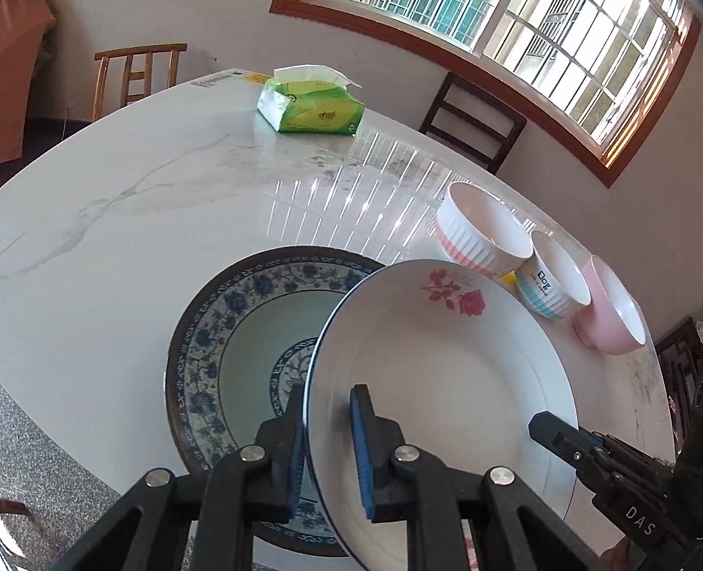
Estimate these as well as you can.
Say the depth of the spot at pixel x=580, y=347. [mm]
Maybe 347 mm.

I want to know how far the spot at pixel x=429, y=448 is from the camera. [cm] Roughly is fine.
Roughly 14 cm.

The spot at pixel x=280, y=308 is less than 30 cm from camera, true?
Yep

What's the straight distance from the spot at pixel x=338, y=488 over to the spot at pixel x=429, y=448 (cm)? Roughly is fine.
~7 cm

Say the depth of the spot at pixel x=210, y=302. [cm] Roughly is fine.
Somewhere near 17 cm.

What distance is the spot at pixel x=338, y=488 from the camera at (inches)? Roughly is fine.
Estimated at 4 in.

